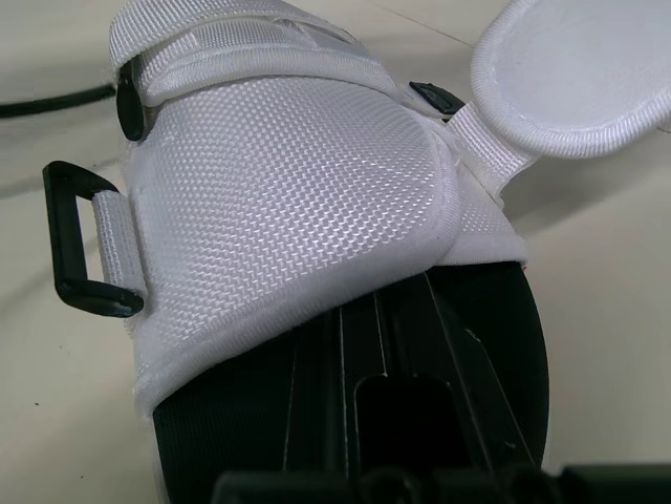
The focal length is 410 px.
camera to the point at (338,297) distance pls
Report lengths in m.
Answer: That's 0.065 m.
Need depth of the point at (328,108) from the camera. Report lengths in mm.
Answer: Its depth is about 85 mm.
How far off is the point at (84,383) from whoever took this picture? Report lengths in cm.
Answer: I'd estimate 11.1 cm.
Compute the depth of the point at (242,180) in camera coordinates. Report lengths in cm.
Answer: Looks like 7.4 cm.
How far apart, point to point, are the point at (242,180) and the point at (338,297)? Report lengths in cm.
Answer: My estimate is 2.8 cm.
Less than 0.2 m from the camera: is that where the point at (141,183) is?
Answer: yes
